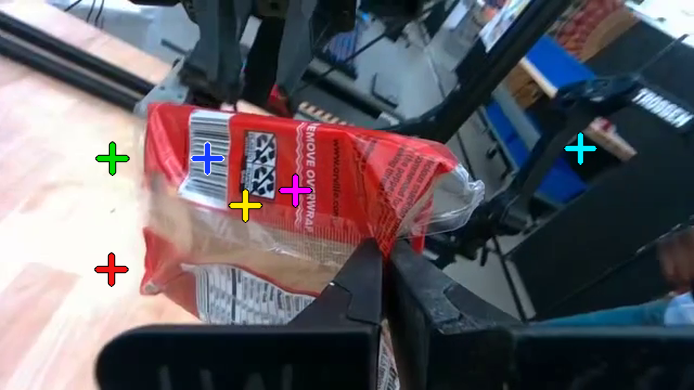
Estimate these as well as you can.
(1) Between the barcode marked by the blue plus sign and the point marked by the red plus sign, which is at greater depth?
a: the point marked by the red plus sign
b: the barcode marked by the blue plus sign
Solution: a
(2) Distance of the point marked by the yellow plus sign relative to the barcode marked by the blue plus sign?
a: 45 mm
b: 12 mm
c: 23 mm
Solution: c
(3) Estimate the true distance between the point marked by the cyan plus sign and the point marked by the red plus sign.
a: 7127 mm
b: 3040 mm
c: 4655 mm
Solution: b
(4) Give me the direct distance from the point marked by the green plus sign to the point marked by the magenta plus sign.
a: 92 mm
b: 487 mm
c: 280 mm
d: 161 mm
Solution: b
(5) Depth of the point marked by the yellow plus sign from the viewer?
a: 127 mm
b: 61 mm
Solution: a
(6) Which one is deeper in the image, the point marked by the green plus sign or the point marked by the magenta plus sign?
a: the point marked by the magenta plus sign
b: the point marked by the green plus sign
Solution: b
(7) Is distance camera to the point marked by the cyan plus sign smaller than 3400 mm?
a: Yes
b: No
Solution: a
